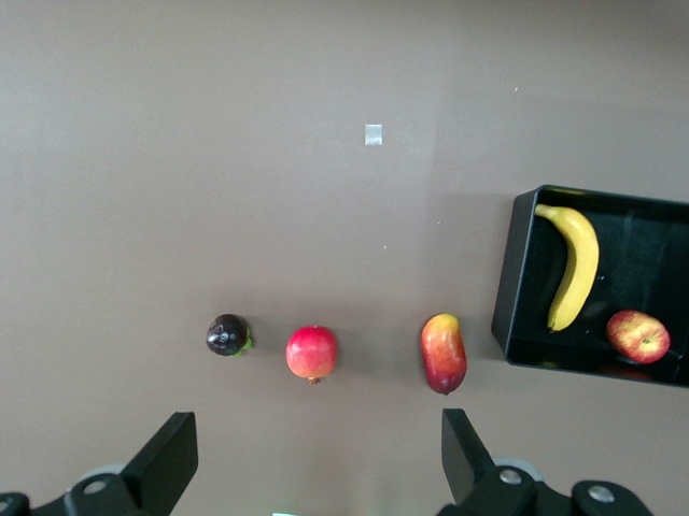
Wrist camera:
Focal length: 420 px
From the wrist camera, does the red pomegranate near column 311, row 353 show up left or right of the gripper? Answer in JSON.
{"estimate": "left"}

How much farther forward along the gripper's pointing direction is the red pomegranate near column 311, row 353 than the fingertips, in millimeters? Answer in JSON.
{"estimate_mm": 431}

